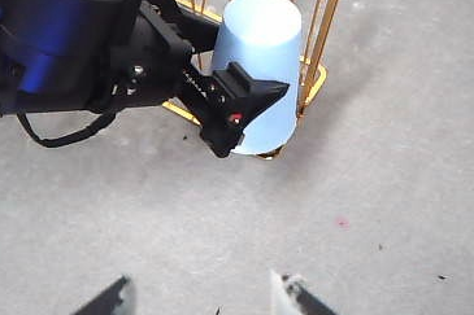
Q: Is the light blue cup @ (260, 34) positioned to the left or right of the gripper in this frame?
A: From the hand's current position, the light blue cup @ (260, 34) is to the right.
